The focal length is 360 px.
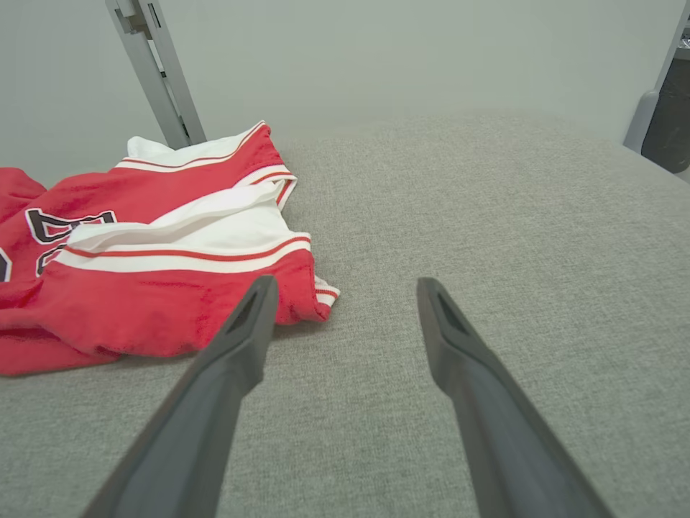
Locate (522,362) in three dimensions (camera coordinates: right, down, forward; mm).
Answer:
(83, 49, 168)

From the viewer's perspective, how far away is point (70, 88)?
23.37 inches

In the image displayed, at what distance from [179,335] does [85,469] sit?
0.067 m

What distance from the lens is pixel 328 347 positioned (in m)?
0.180

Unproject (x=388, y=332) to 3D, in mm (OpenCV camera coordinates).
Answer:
(22, 38, 184)

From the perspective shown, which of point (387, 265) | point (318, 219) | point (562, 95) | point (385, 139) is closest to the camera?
point (387, 265)

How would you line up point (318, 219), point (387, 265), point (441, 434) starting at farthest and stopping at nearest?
point (318, 219) > point (387, 265) > point (441, 434)

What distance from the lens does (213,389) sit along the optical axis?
71 millimetres

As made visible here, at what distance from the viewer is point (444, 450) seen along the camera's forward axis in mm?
144

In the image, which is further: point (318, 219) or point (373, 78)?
point (373, 78)

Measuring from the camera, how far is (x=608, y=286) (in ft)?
0.646

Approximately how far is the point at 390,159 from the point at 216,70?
46.3cm

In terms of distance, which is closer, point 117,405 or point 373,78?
point 117,405

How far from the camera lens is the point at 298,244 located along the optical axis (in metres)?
0.196

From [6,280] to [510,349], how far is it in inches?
12.18

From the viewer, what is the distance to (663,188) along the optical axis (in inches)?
10.56

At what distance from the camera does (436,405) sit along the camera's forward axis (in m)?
0.157

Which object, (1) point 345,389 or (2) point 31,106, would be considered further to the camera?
(2) point 31,106

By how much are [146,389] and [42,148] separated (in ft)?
2.398

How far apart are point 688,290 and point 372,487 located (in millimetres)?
197

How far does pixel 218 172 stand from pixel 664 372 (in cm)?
31.7

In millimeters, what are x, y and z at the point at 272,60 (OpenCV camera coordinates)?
(-128, -348, 615)

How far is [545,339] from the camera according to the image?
0.176 m
